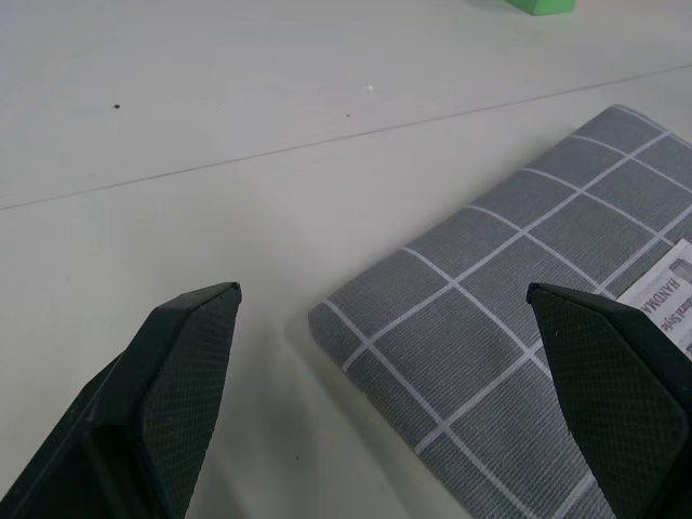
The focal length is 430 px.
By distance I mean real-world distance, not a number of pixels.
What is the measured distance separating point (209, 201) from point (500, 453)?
0.518 feet

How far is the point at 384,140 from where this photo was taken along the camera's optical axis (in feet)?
0.809

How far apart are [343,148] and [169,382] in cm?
19.3

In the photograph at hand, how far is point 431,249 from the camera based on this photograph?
171 millimetres

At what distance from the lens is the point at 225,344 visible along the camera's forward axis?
0.094 metres

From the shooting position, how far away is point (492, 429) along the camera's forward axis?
4.90 inches

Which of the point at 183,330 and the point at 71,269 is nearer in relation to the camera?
the point at 183,330

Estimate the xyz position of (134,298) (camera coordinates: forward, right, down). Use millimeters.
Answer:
(161, -80, 14)

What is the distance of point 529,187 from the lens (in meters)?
0.196

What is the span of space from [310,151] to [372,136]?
1.55 inches

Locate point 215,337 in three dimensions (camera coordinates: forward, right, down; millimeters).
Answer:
(87, -26, 16)

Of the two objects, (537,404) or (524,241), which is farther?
(524,241)

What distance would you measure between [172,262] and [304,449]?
9.3cm

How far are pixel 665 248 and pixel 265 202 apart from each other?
171mm

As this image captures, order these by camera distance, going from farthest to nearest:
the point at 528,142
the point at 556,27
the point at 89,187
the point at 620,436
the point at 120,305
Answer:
the point at 556,27, the point at 528,142, the point at 89,187, the point at 120,305, the point at 620,436

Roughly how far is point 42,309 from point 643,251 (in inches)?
9.08

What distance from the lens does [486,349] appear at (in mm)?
140

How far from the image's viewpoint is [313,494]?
0.121 m

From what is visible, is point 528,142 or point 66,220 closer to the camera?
point 66,220

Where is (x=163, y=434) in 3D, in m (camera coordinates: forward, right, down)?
(0.063, -0.027, 0.026)

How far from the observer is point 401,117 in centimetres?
26.5

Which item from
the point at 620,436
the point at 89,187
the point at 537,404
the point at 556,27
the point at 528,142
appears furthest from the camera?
the point at 556,27

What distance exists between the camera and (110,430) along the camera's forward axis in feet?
0.185
